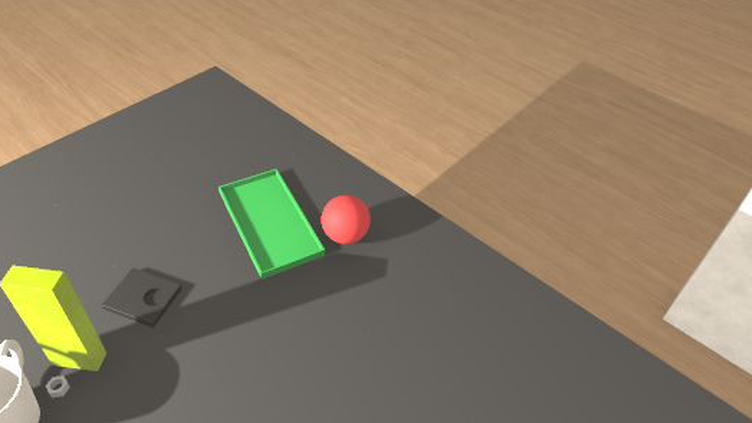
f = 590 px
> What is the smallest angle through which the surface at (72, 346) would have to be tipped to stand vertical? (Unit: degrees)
about 0 deg
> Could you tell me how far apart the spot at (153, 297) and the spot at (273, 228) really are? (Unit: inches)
about 7.1 inches
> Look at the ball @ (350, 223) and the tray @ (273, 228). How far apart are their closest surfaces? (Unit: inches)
about 0.5 inches
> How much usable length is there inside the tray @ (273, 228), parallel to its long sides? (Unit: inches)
about 6.8 inches
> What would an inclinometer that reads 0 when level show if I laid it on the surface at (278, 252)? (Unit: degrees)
about 0 deg
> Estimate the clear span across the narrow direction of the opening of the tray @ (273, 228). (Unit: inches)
about 3.4 inches
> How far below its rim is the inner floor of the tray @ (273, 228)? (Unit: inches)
about 0.4 inches
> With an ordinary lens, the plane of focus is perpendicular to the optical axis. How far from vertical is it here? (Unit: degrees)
about 47 deg
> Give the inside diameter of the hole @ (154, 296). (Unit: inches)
about 1.0 inches
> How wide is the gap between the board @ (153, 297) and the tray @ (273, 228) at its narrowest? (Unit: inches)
about 3.7 inches
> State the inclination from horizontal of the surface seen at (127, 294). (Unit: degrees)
about 0 deg
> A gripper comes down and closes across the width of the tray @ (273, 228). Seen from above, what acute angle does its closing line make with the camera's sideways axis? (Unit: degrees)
about 31 deg
